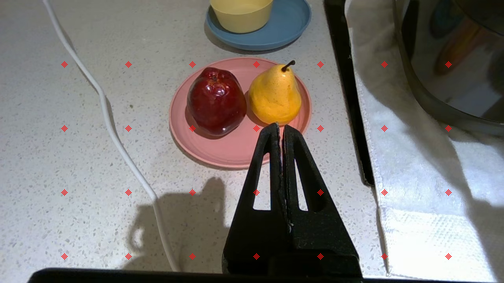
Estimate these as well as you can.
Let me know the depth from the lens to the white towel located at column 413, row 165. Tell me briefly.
Estimated at 314 mm.
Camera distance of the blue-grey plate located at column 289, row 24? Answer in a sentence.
I'd say 476 mm.
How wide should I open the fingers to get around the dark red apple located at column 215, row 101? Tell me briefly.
roughly 73 mm
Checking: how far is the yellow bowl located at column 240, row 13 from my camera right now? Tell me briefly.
Estimated at 430 mm.
